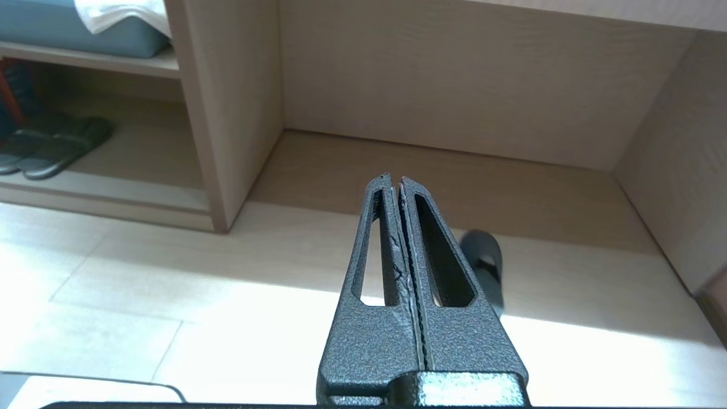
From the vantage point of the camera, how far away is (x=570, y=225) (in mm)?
1095

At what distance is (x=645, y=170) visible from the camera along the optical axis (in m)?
1.141

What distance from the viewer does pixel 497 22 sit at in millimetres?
1059

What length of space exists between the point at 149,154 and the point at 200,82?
47.6 centimetres

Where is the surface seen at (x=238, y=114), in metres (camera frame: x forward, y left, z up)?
(0.924, 0.303, 0.218)

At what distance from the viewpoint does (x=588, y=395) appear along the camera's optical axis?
73.9 cm

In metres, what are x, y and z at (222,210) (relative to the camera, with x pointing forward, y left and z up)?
(0.926, 0.342, -0.015)

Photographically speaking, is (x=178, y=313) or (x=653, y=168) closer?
(x=178, y=313)

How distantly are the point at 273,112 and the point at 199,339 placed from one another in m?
0.703

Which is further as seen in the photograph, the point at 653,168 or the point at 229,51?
the point at 653,168

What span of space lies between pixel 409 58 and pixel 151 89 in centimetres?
87.2

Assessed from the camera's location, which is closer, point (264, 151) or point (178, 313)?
point (178, 313)

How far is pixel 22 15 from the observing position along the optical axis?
691mm

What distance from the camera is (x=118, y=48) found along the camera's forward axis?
0.707m

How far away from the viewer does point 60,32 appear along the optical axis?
70.0cm

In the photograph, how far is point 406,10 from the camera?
42.09 inches

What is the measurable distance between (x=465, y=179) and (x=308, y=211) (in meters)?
0.514

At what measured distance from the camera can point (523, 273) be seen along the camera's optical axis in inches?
37.49

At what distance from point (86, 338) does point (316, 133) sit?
87.3 cm

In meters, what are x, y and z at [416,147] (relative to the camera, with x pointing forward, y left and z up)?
(1.333, -0.185, 0.198)

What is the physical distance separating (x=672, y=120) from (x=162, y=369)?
1.403m
